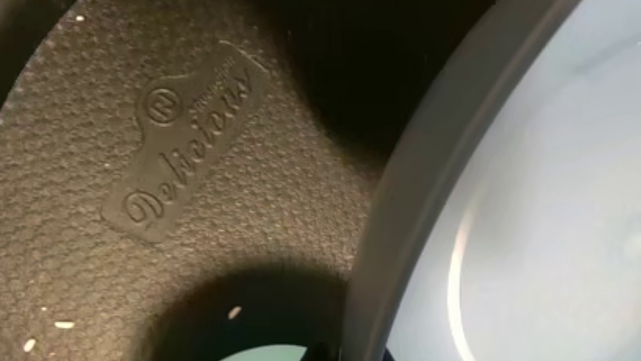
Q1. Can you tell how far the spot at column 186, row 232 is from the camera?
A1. About 21.3 cm.

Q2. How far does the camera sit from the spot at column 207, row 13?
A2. Maybe 19.6 cm.

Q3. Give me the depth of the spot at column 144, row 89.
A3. Around 19.6 cm.

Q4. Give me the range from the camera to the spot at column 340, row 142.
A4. It's 22.2 cm away.

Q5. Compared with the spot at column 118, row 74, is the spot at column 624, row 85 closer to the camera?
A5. yes

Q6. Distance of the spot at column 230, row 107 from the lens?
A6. It's 20.7 cm away.

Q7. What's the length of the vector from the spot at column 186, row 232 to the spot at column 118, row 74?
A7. It comes to 6.7 cm.

